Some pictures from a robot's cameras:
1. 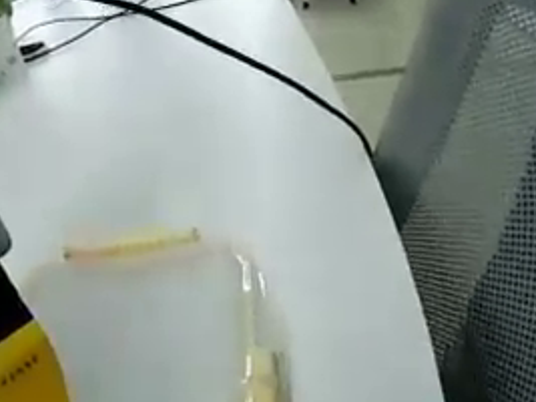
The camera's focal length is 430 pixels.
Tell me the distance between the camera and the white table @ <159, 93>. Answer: I'd say 43.2 centimeters.
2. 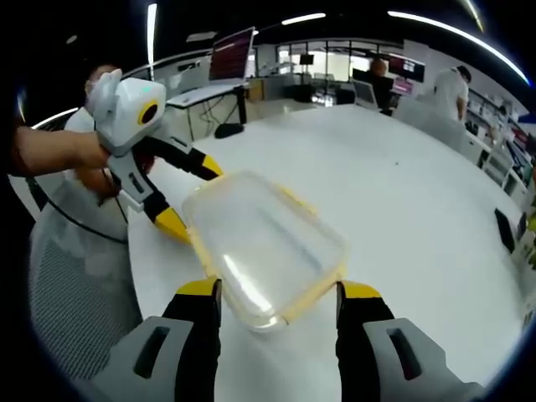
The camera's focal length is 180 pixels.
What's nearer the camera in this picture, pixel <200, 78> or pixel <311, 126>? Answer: Pixel <311, 126> is in front.
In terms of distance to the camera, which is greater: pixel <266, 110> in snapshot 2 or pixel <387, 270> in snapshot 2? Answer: I'd go with pixel <266, 110> in snapshot 2.
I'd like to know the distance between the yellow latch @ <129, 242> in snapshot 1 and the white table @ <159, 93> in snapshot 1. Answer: Looks like 21.4 centimeters.
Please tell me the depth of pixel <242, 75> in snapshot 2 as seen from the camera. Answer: Depth: 50.9 centimeters.
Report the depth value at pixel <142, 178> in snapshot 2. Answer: 14.1 centimeters or so.
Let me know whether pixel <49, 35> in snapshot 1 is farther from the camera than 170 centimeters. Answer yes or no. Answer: No.
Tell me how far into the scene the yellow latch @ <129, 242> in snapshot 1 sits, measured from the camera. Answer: It's 27.4 centimeters away.
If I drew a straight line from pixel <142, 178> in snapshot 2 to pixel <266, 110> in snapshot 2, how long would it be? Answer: Roughly 399.6 centimeters.
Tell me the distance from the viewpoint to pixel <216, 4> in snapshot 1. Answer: Estimated at 64.5 centimeters.
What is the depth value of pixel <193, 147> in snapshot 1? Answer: It's roughly 34.5 centimeters from the lens.
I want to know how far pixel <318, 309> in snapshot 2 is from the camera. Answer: Around 16.1 centimeters.
